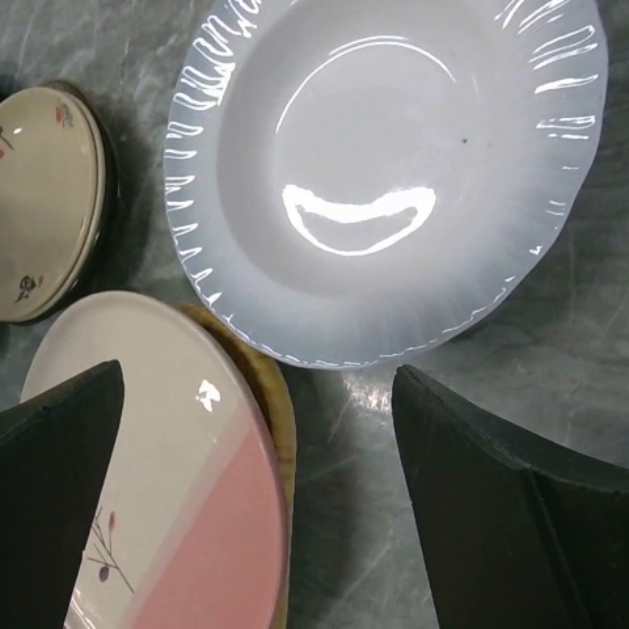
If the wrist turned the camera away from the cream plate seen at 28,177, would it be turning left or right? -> right
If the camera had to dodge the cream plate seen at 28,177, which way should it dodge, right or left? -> right
